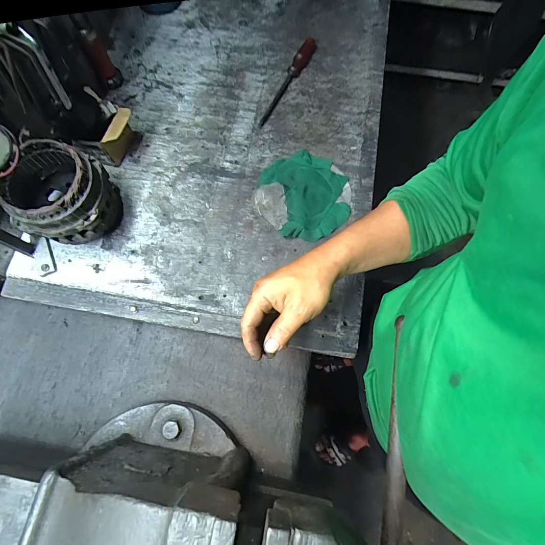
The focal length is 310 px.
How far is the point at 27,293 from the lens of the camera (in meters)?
0.51

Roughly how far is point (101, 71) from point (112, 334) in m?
0.49

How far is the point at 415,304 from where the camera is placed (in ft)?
1.13

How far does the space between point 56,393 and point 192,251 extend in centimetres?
30.5

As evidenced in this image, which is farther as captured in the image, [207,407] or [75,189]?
[207,407]

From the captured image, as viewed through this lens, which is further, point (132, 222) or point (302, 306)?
point (132, 222)

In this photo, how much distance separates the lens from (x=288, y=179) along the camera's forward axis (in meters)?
0.55

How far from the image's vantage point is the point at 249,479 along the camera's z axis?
0.41 m

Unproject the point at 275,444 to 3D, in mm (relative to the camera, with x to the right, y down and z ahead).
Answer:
(4, 255, 462)

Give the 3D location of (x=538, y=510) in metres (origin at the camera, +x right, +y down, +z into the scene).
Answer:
(0.163, 0.146, 0.191)

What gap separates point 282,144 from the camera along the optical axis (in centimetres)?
58.9

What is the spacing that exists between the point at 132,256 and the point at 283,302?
1.006 ft

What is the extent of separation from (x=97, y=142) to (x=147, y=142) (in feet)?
0.32

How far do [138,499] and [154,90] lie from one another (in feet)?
2.22

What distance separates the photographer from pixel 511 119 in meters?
0.25

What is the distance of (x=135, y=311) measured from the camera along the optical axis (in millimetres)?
499

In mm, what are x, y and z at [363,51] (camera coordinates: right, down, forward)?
(193, -468, 660)

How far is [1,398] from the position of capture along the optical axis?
0.49 m

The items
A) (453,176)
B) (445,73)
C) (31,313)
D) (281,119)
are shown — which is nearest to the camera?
(453,176)

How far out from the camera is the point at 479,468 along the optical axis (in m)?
0.23

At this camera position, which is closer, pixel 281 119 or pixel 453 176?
pixel 453 176

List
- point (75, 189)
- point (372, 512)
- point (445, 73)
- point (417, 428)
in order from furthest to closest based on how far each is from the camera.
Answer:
point (445, 73), point (372, 512), point (75, 189), point (417, 428)

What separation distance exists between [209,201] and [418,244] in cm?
34.7
